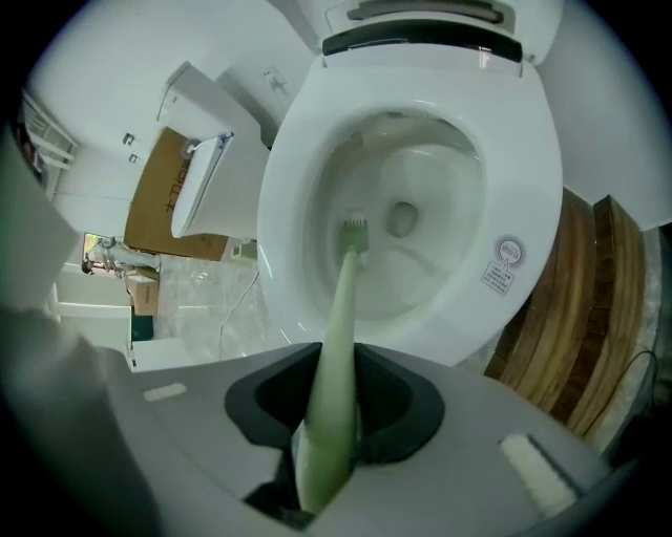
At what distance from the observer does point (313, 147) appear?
0.181 meters

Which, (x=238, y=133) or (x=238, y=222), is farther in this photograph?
(x=238, y=222)

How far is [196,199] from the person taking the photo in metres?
0.406

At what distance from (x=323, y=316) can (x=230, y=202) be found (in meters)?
0.628

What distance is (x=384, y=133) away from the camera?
0.253m

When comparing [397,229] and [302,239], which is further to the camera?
[397,229]

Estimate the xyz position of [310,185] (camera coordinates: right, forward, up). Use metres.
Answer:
(-0.038, 0.190, 0.104)

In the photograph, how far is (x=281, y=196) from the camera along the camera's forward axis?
0.184 m

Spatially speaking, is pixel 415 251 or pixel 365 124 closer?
pixel 365 124

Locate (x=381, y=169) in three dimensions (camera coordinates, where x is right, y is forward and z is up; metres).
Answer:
(0.095, 0.319, 0.216)

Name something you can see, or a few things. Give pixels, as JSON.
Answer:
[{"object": "pale green toilet brush", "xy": [343, 282]}]

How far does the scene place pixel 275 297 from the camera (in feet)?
0.560

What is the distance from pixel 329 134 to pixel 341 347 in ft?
0.816

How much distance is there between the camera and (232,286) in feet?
2.787

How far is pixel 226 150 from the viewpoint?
16.40 inches

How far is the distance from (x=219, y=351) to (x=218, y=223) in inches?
33.77

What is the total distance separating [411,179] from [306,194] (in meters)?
0.259

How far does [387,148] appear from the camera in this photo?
0.282 meters
